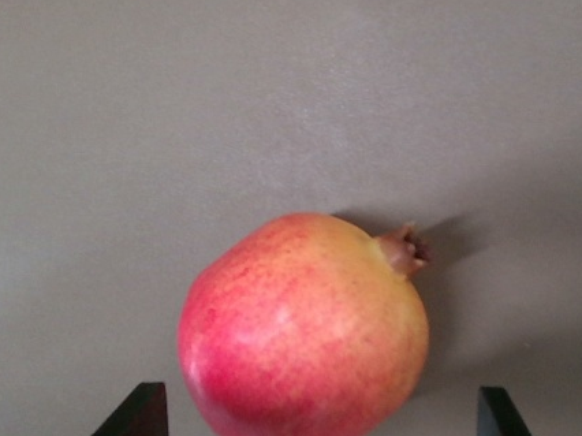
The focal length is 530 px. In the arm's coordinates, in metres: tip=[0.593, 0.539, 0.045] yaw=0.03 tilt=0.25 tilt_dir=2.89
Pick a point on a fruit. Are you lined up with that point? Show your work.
Fruit: at (305, 334)
Where the gripper would land: (326, 398)
Gap right in the picture ~ 0.002 m
Gap up in the picture ~ 0.028 m
Picture right, in the arm's axes = (cos(yaw), sin(yaw)) = (cos(0.03), sin(0.03)) = (1.000, 0.030)
Picture up, in the arm's axes = (-sin(yaw), cos(yaw)) = (-0.030, 1.000)
Move = gap right * picture right + gap up * picture up = 0.002 * (1.000, 0.030) + 0.028 * (-0.030, 1.000) = (0.001, 0.028) m
Target = tip + move = (0.593, 0.539) + (0.001, 0.028) = (0.594, 0.567) m
Distance to move = sqrt(0.001**2 + 0.028**2) = 0.028 m
Lined up (within 0.02 m)? 0.028 >= 0.02, so no
